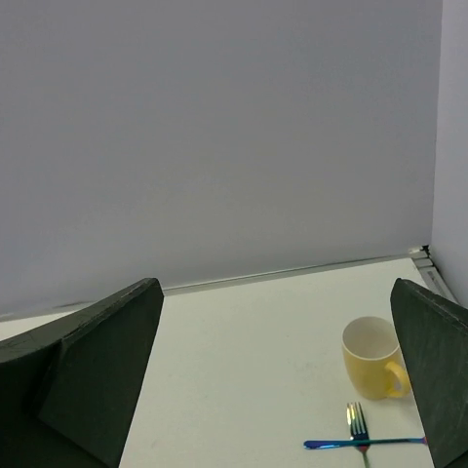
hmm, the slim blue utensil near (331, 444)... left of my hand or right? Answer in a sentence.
To line up with the slim blue utensil near (331, 444), the gripper must shift right.
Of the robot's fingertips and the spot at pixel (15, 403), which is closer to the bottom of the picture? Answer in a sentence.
The spot at pixel (15, 403) is nearer the bottom of the picture than the robot's fingertips.
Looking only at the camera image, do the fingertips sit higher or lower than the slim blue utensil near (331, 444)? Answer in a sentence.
In the camera image, the fingertips appear higher than the slim blue utensil near (331, 444).
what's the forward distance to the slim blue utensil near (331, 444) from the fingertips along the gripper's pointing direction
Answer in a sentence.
The gripper's remaining advance to be level with the slim blue utensil near (331, 444) is 0.039 meters.
